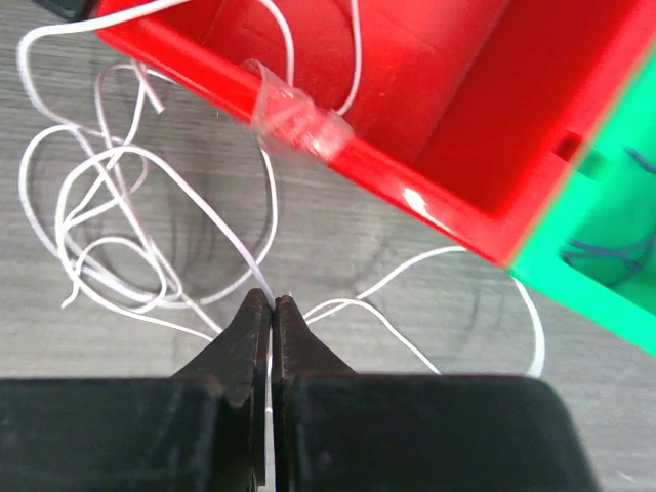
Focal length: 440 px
Does the red bin at [425, 92] appear deeper in the image than pixel [648, 466]? No
Does pixel [590, 63] appear deeper in the image than pixel [351, 243]? No
Does the green bin at [651, 226] appear deeper in the image than pixel [109, 161]? Yes
Does pixel [532, 59] appear deeper in the image than pixel [624, 233]? No
What distance separates pixel [300, 231] from the camera in centimetres? 19.2
Tell me how far it is between pixel [648, 466] and the green bin at [651, 226]. Give it in centimetres. 13.8
Calculate the distance from the red bin at [425, 92] to pixel [351, 243]. Give it in centimetres. 7.0
